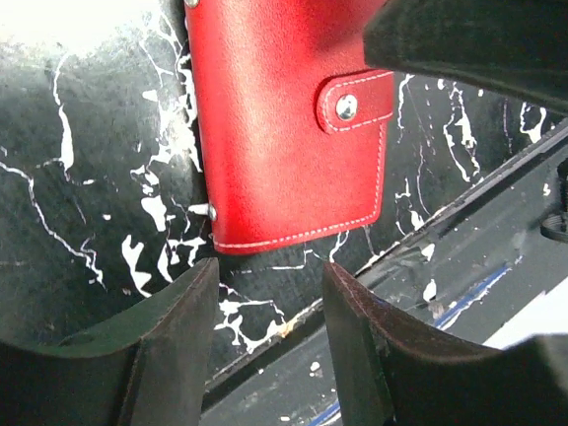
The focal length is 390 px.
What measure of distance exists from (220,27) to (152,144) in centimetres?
4.7

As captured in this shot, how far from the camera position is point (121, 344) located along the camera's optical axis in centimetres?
6.7

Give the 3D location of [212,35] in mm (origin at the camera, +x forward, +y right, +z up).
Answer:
(123, -23, 56)

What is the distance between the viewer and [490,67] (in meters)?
0.097

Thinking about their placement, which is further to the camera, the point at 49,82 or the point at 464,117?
the point at 464,117

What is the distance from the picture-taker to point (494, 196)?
0.843 ft

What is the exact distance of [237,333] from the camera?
0.601 ft

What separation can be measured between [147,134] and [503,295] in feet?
0.922

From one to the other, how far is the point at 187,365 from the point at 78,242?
0.069m

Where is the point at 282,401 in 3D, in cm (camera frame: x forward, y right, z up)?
(21.8, -0.1, -10.8)

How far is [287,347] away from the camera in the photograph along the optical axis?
8.18 inches

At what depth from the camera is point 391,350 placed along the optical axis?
0.217 ft

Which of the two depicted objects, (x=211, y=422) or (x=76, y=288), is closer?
(x=76, y=288)

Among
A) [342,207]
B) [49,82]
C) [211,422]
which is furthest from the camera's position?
[211,422]

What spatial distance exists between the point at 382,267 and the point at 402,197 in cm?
4.3

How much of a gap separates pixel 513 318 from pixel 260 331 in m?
0.234

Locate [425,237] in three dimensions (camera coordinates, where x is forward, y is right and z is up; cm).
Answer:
(23.3, 8.5, -1.5)

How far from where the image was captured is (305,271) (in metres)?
0.192

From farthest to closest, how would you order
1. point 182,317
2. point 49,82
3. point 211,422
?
point 211,422 → point 49,82 → point 182,317

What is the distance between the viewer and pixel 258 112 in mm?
134

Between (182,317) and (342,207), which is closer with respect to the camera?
(182,317)

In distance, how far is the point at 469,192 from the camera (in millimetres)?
236

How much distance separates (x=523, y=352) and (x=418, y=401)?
0.023 metres
